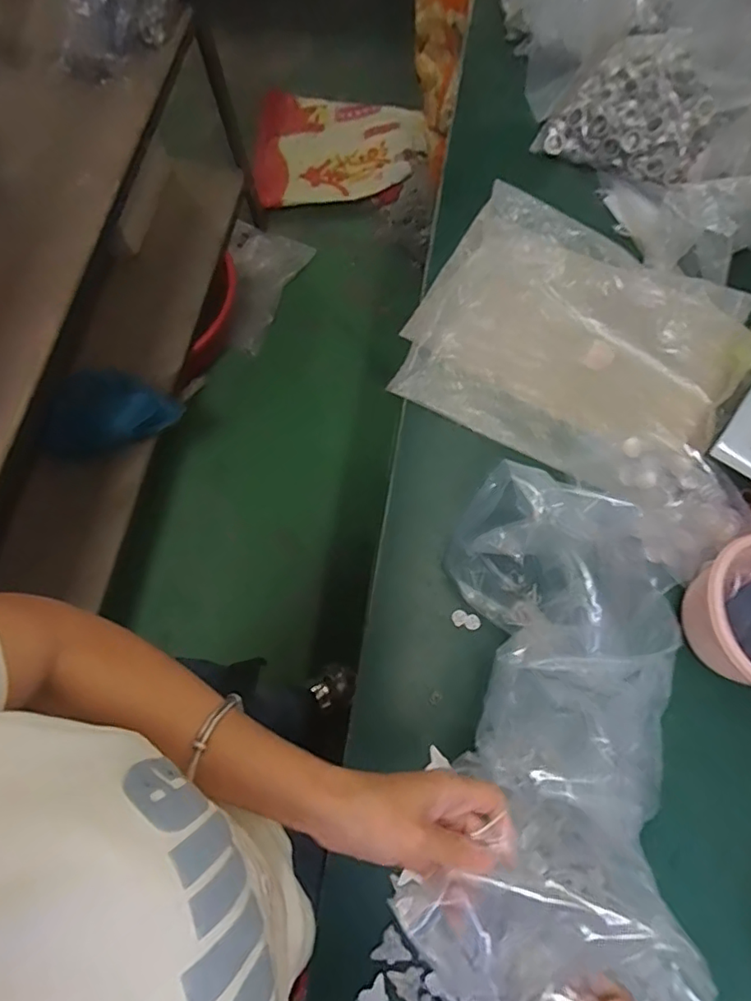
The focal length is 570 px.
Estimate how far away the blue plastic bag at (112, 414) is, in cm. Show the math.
Edge pixels: (43, 448), (175, 398)
True size ≈ 28.8 cm
Size in pixels = √((175 - 43)² + (448 - 398)²) = 141 px
Depth = focal length · true size / size in pixels = 570 · 28.8 / 141 = 116.4 cm
